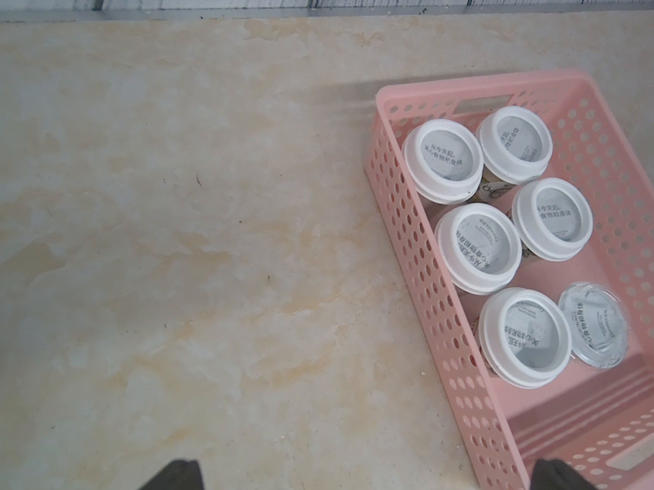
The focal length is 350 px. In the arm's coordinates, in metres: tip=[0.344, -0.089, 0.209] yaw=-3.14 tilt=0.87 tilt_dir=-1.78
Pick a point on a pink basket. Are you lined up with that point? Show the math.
Pink basket: at (632, 420)
Going straight down, the gripper lands at: (292, 431)
Error right in the image: about 0.309 m
Error up in the image: about 0.007 m
Image right, in the arm's axes = (cos(yaw), sin(yaw)) = (cos(-3.14), sin(-3.14)) = (-1.000, -0.002)
Image up, in the arm's axes = (-sin(yaw), cos(yaw)) = (0.002, -1.000)
Move = error right * image right + error up * image up = 0.309 * (-1.000, -0.002) + 0.007 * (0.002, -1.000) = (-0.309, -0.008) m
New position = tip + move = (0.344, -0.089) + (-0.309, -0.008) = (0.035, -0.097) m
Length of the move = sqrt((-0.309)^2 + (-0.008)^2) = 0.309 m
Lined up (within 0.02 m)? 0.309 >= 0.02, so no
